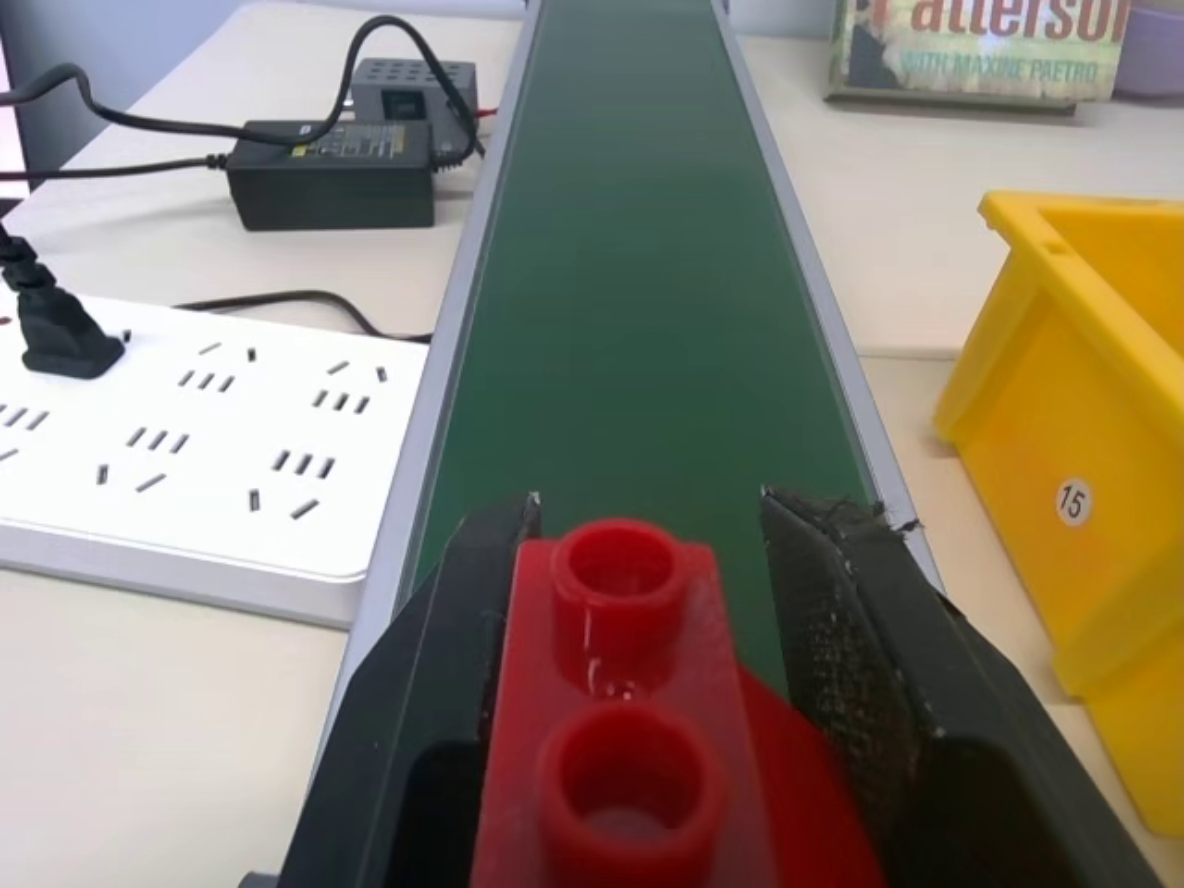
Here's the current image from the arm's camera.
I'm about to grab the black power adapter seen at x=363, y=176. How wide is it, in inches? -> 1.8 in
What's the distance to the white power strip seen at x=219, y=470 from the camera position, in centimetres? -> About 19.6 cm from the camera.
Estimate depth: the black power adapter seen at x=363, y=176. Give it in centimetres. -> 33.2 cm, roughly.
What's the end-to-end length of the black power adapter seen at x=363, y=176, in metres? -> My estimate is 0.091 m.
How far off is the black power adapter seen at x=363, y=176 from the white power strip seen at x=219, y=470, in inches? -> It comes to 7.4 in.
